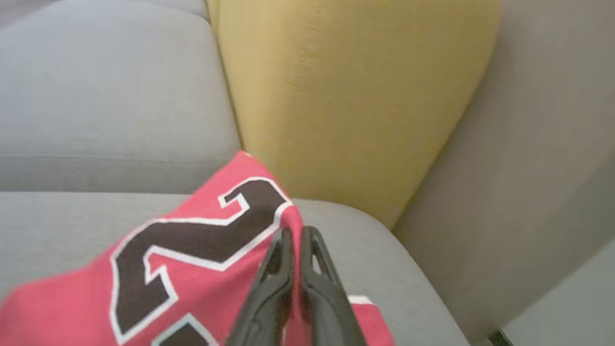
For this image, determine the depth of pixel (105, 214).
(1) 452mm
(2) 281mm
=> 2
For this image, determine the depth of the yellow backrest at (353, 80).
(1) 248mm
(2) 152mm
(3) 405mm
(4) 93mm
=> 3
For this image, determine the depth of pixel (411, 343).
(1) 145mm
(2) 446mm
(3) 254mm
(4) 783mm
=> 3
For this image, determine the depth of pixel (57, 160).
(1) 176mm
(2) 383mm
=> 2
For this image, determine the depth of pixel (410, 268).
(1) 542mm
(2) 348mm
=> 2
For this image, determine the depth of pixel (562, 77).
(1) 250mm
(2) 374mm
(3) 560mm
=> 2
